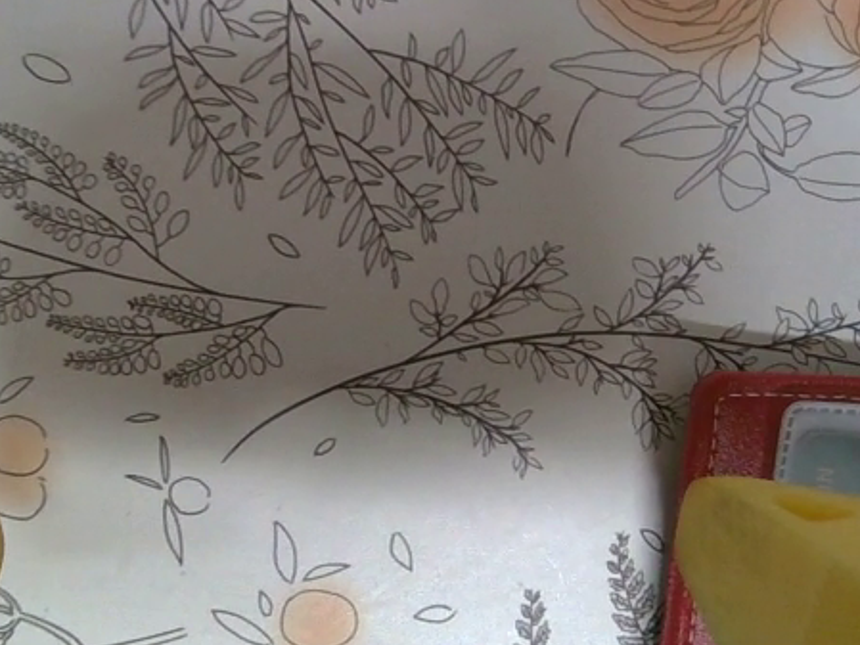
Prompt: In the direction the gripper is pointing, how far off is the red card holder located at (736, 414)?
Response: approx. 2.6 cm

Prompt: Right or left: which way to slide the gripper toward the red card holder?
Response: right

